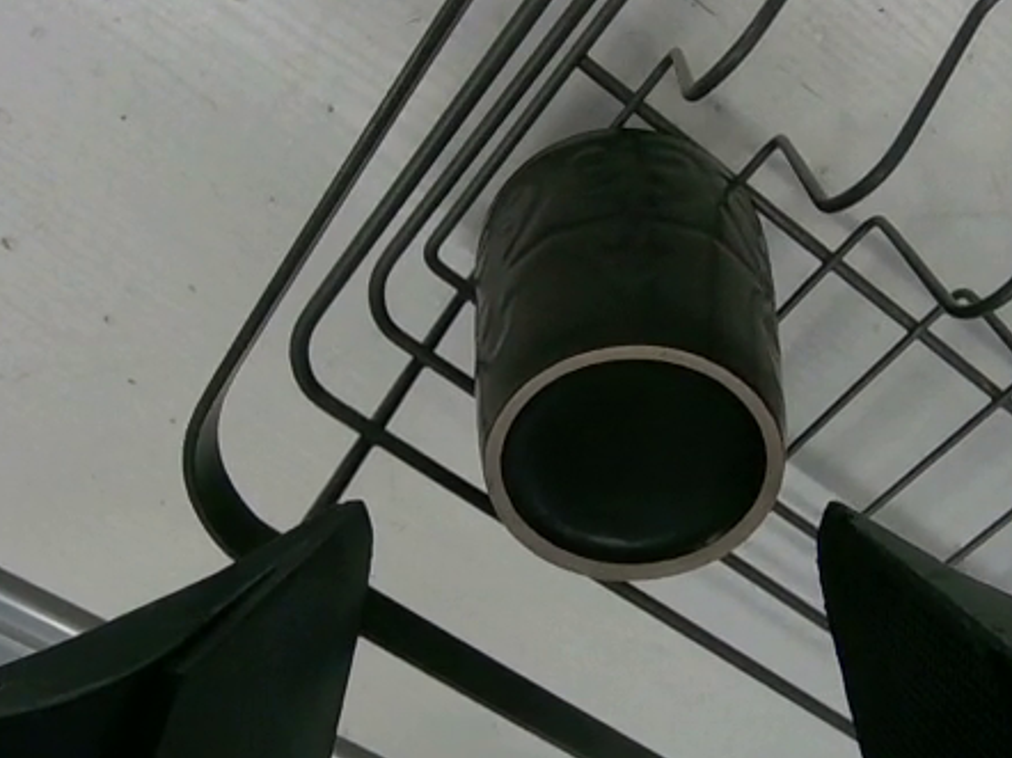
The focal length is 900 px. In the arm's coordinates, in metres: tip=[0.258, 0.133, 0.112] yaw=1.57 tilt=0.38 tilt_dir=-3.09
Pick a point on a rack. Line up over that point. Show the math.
Rack: at (440, 186)
Spot straight below the gripper: (580, 467)
Offset right in the image ≈ -0.039 m
Offset up in the image ≈ 0.016 m
Image right, in the arm's axes = (cos(yaw), sin(yaw)) = (cos(1.57), sin(1.57)) = (0.001, 1.000)
Image up, in the arm's axes = (-sin(yaw), cos(yaw)) = (-1.000, 0.001)
Move = offset right × image right + offset up × image up = -0.039 × (0.001, 1.000) + 0.016 × (-1.000, 0.001) = (-0.016, -0.039) m
New position = tip + move = (0.258, 0.133) + (-0.016, -0.039) = (0.242, 0.094) m
Length of the move = √((-0.016)² + (-0.039)²) = 0.042 m
Lined up before moving (within 0.02 m)? 0.042 ≥ 0.02, so no
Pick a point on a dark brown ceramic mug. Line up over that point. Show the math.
Dark brown ceramic mug: at (628, 328)
Spot straight below the gripper: (580, 467)
Offset right in the image ≈ 0.007 m
Offset up in the image ≈ 0.024 m
Image right, in the arm's axes = (cos(yaw), sin(yaw)) = (cos(1.57), sin(1.57)) = (0.001, 1.000)
Image up, in the arm's axes = (-sin(yaw), cos(yaw)) = (-1.000, 0.001)
Move = offset right × image right + offset up × image up = 0.007 × (0.001, 1.000) + 0.024 × (-1.000, 0.001) = (-0.024, 0.007) m
New position = tip + move = (0.258, 0.133) + (-0.024, 0.007) = (0.234, 0.140) m
Length of the move = √((-0.024)² + 0.007²) = 0.025 m
Lined up before moving (within 0.02 m)? 0.025 ≥ 0.02, so no
